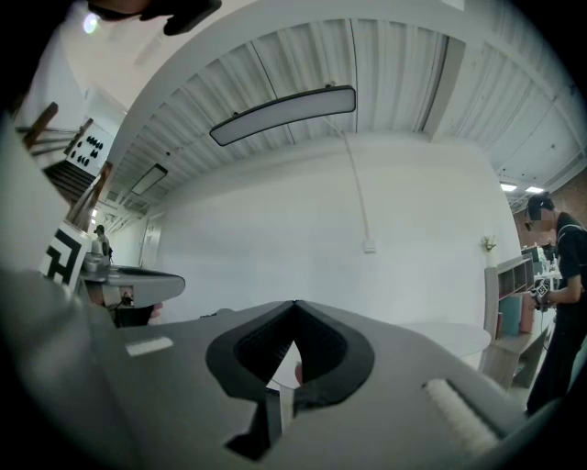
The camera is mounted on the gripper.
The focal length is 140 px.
### How far does the spot at (x=241, y=307) lie from the point of view of this shot (feet)? No need to be exact.
4

### Estimate the distance from the camera to the spot at (x=365, y=139). Measure in feet. No need to be exact.
4

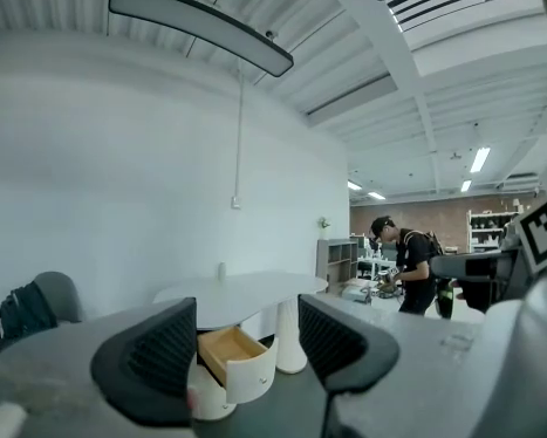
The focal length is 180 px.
### How far does the spot at (x=354, y=199) lie from the point of view of this shot (feet)? No need to be exact.
20

### Estimate the distance from the camera to the spot at (x=195, y=210). Measure in feet. No need to be exact.
4

